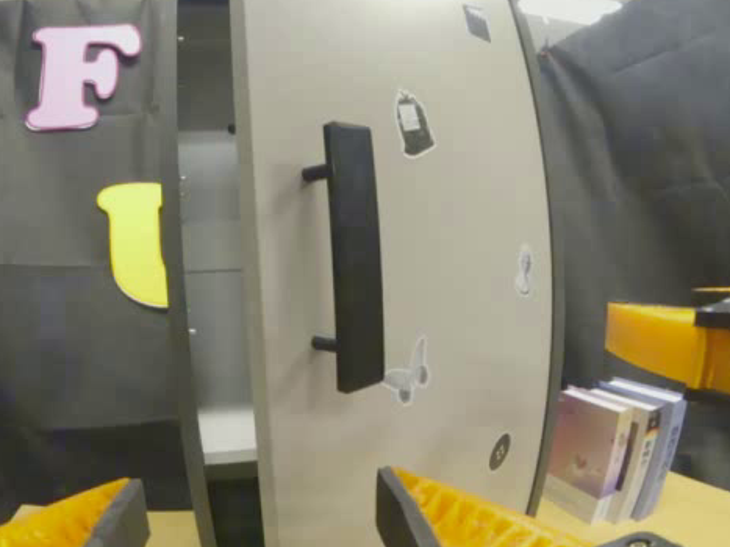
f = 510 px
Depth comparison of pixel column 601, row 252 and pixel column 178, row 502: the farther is pixel column 601, row 252.
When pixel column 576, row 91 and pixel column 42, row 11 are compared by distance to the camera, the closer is pixel column 42, row 11.
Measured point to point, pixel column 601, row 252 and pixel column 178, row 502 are 125.2 cm apart.
